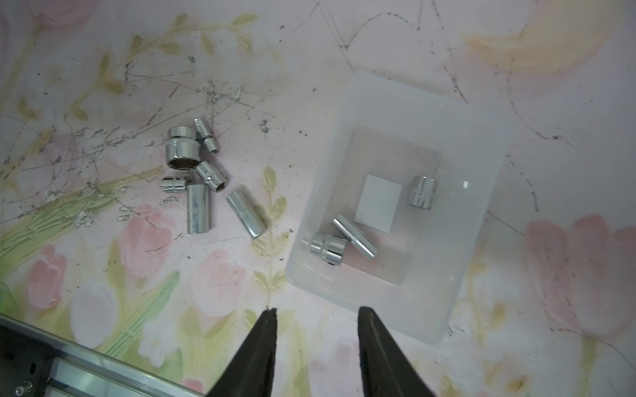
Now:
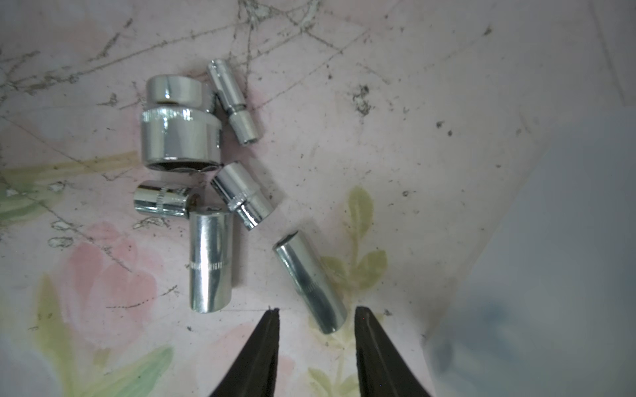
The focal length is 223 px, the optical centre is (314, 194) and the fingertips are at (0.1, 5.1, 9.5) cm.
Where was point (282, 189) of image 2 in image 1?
[231, 173]
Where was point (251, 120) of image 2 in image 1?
[214, 142]
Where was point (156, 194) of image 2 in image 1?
[171, 181]
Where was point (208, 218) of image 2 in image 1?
[194, 186]
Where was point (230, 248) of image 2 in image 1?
[206, 203]
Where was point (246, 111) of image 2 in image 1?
[212, 138]
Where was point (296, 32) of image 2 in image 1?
[232, 102]
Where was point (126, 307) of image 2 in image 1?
[155, 250]
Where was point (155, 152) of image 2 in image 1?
[171, 157]
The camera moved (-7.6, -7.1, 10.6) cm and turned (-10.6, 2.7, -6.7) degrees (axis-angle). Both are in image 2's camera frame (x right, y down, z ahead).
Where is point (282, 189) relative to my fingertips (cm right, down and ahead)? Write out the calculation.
Match in image 1: (231, 173)
Lens distortion: small
Without the rotation = (231, 173) rotated by (10.6, -2.7, 6.7) degrees = (221, 118)
Parallax in y = 118 − 189 = -71 px
Pixels from centre = 118 − 194 = -76 px
Depth = (focal length × move down − pixels from centre × move ahead) / parallax = (223 × (-7.1) − (-76) × 10.6) / (-71) = (-1583.3 − (-805.6)) / (-71) = -777.7 / (-71) = 11.0 cm
Right of the camera = (x − centre x) × depth / focal length = (282 − 314) × 11.0 / 223 = -1.6 cm
Down from the camera = (y − centre y) × depth / focal length = (189 − 194) × 11.0 / 223 = -0.2 cm
From the fingertips = (right, down, depth) − fingertips = (-1.6, -0.2, 11.0) − (0.1, 5.1, 9.5) = (-1.7, -5.3, 1.5) cm
Between the fingers? no
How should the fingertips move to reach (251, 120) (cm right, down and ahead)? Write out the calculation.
Match in image 1: (214, 142)
Lens distortion: small
Without the rotation = (214, 142) rotated by (10.6, -2.7, 6.7) degrees = (204, 81)
Parallax in x = 204 − 251 = -47 px
Pixels from centre = 204 − 314 = -110 px
Depth = (focal length × move right − pixels from centre × move ahead) / parallax = (223 × (-7.6) − (-110) × 10.6) / (-47) = (-1694.8 − (-1166)) / (-47) = -528.8 / (-47) = 11.3 cm
Right of the camera ≈ -3.3 cm
Down from the camera ≈ -3.5 cm
From the fingertips = (right, down, depth) − fingertips = (-3.3, -3.5, 11.3) − (0.1, 5.1, 9.5) = (-3.4, -8.6, 1.8) cm
Between the fingers? no
